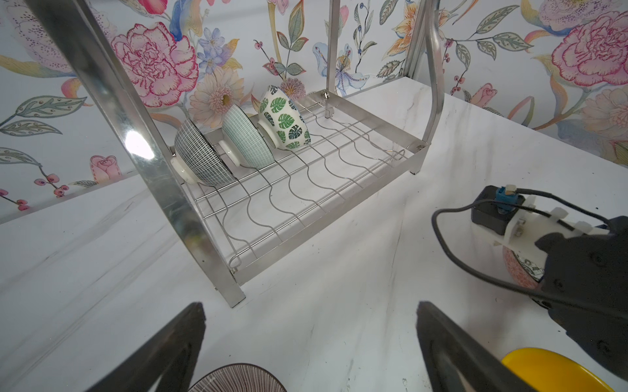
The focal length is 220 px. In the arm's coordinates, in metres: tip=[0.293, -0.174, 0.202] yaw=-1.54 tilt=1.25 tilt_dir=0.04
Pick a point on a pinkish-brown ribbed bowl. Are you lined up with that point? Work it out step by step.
Pinkish-brown ribbed bowl: at (238, 379)
Spot straight below the gripper: (316, 382)
Offset right in the image ≈ -0.069 m
Offset up in the image ≈ -0.003 m
Image right, in the arm's axes = (cos(yaw), sin(yaw)) = (cos(-1.54), sin(-1.54)) = (0.031, -1.000)
Image up, in the arm's axes = (-sin(yaw), cos(yaw)) = (1.000, 0.031)
Move = offset right * image right + offset up * image up = -0.069 * (0.031, -1.000) + (-0.003) * (1.000, 0.031) = (-0.005, 0.069) m
New position = tip + move = (0.293, -0.174) + (-0.005, 0.069) = (0.288, -0.105) m
Length of the move = sqrt((-0.005)^2 + 0.069^2) = 0.069 m
Lined up (within 0.02 m)? 0.069 >= 0.02, so no
